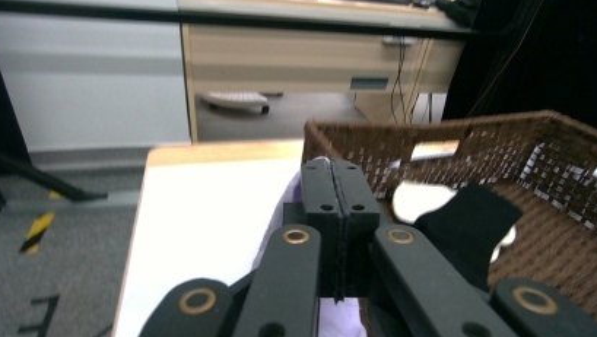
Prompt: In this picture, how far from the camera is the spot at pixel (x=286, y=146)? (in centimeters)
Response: Approximately 55.1 cm.

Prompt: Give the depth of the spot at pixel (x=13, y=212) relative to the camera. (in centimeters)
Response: Looks like 117.6 cm.

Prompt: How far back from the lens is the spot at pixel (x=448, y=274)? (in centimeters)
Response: The camera is 6.0 cm from the spot at pixel (x=448, y=274).

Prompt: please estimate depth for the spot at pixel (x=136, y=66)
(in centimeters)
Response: I'd say 128.9 cm.

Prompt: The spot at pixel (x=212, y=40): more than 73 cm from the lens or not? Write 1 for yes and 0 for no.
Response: 1

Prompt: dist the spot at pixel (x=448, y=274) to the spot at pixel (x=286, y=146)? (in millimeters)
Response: They're about 496 mm apart.

